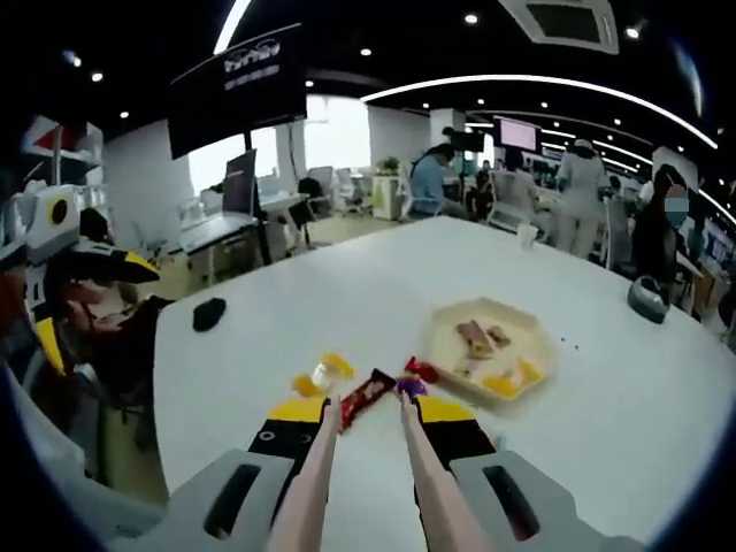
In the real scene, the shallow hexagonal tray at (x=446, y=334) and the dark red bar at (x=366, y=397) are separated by 17.1cm, point to point.
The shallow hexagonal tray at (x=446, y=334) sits 37.0cm from the camera.
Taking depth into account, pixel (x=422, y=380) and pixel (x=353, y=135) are 569.0cm apart.
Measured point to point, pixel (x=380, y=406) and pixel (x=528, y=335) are 26.7cm apart.
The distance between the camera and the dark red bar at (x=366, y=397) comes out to 26.9cm.
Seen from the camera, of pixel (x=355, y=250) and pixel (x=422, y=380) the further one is pixel (x=355, y=250).
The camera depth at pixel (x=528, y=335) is 33.8cm.
